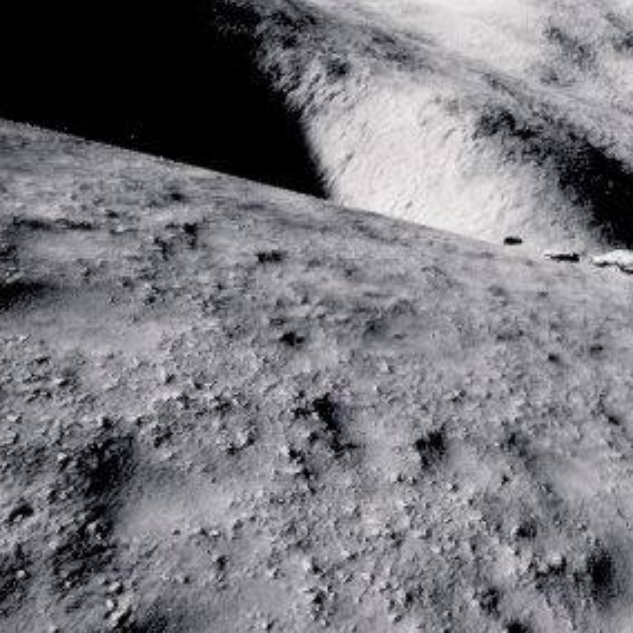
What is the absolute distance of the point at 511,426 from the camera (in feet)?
24.5

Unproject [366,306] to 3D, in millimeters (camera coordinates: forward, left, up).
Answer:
(9313, -677, 74)

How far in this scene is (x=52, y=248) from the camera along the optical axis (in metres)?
7.98

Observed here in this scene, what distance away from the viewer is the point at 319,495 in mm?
5400

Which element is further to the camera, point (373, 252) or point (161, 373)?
point (373, 252)

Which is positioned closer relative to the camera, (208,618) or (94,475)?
(208,618)

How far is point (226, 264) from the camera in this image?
29.8 ft

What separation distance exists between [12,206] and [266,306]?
2.98m

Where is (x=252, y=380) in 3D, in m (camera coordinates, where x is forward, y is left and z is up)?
(6.73, 0.57, -0.63)

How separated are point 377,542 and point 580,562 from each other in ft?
6.15

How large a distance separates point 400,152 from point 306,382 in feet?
260

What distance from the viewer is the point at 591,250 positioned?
2834 inches

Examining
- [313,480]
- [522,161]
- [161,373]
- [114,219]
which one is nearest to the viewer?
[313,480]

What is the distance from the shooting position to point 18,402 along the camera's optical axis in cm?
544

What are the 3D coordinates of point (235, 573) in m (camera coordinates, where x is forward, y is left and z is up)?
(4.41, 0.52, -1.65)

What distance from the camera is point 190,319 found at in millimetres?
7462

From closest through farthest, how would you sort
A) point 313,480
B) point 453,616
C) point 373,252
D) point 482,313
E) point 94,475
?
1. point 453,616
2. point 94,475
3. point 313,480
4. point 482,313
5. point 373,252

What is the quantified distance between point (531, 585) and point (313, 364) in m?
3.23

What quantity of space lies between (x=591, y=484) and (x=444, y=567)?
2.60 meters

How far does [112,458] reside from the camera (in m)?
5.14

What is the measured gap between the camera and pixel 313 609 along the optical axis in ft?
14.1

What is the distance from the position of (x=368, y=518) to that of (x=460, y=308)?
18.4 feet
